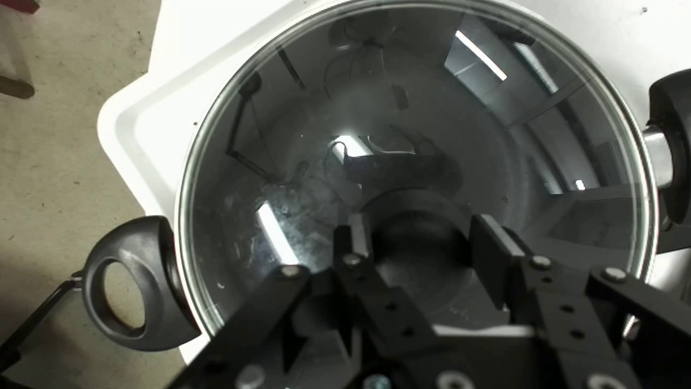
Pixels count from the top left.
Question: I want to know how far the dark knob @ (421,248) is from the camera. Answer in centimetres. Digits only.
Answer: 16.6

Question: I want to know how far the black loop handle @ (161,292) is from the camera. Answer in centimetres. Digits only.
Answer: 25.3

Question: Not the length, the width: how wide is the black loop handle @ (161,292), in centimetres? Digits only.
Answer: 5.7

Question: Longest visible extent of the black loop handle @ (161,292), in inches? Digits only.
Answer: 3.4

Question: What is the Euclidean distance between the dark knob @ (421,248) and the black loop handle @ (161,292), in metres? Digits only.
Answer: 0.177

